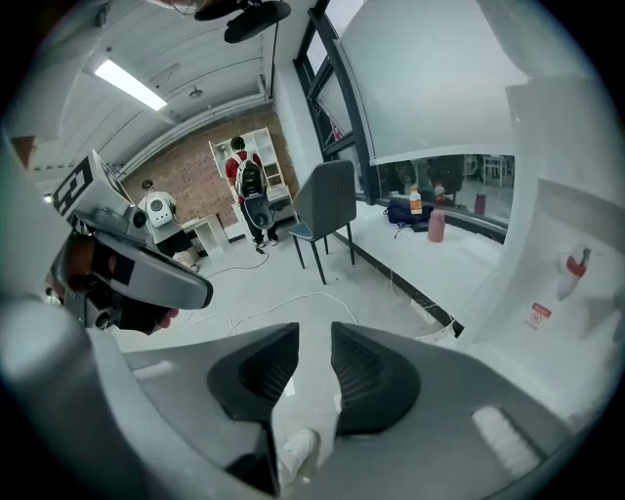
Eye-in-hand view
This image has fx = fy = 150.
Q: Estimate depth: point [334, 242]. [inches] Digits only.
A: 67.5
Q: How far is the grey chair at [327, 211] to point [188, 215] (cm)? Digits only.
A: 318.6
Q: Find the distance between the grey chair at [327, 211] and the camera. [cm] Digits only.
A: 83.0
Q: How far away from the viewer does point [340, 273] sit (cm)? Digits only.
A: 119.1
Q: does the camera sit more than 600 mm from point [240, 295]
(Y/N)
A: Y
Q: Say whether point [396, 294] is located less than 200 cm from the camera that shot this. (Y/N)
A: Y
